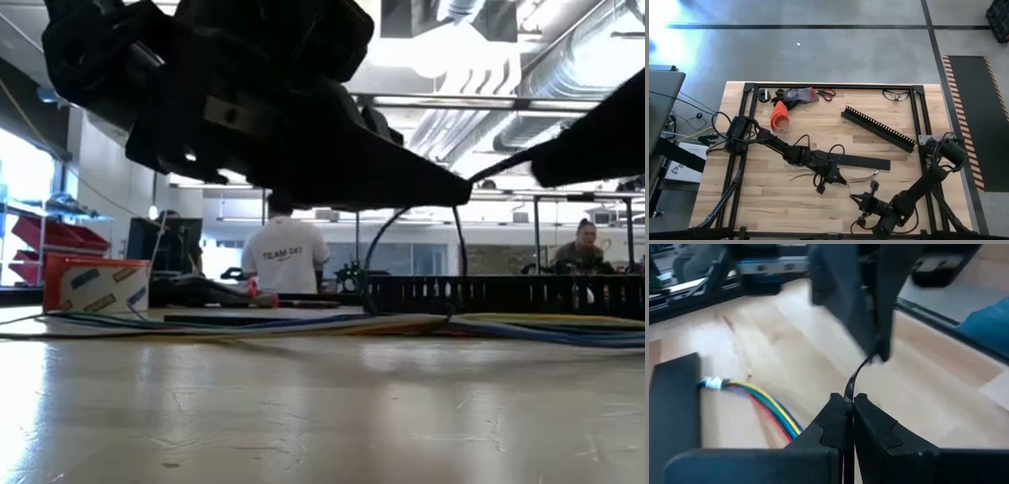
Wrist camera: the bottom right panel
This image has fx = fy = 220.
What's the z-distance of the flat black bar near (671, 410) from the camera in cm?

20.4 cm

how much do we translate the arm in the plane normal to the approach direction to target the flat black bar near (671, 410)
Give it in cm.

16.1 cm to the left; 5.4 cm down

